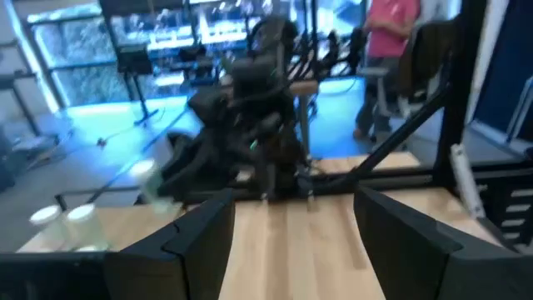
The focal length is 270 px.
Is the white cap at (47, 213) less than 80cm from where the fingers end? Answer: yes
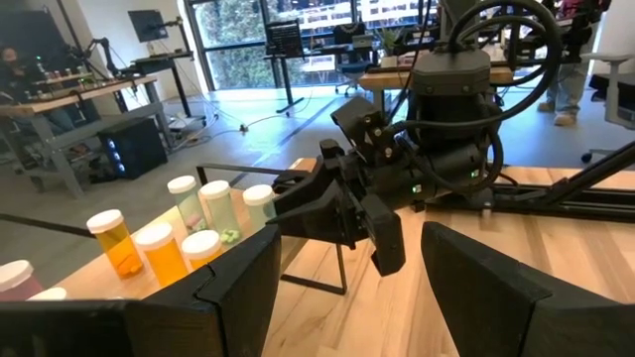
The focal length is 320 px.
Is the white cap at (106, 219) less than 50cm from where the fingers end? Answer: yes
